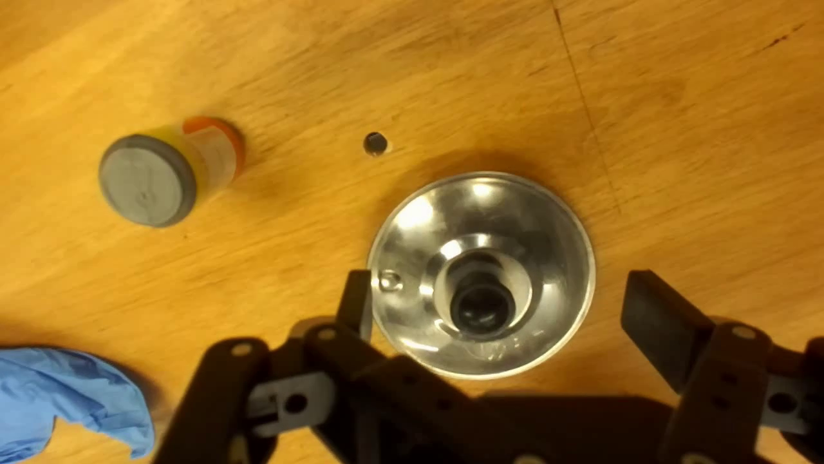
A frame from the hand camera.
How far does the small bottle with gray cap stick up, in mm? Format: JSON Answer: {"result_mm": 57}
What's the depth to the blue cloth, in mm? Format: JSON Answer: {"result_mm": 213}
